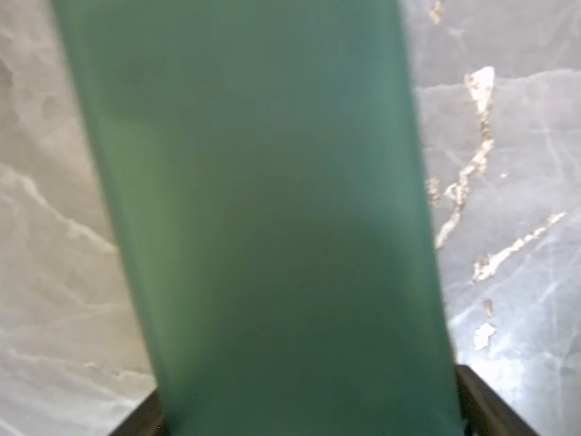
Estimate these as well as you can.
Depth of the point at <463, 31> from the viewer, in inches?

About 3.1 in.

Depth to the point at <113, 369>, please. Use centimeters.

About 10.7 cm.

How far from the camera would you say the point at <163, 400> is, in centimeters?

About 8.3 cm.

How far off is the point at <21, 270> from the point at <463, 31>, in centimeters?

About 14.6 cm.

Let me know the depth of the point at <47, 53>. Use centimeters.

About 9.2 cm.

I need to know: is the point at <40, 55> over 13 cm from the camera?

No.

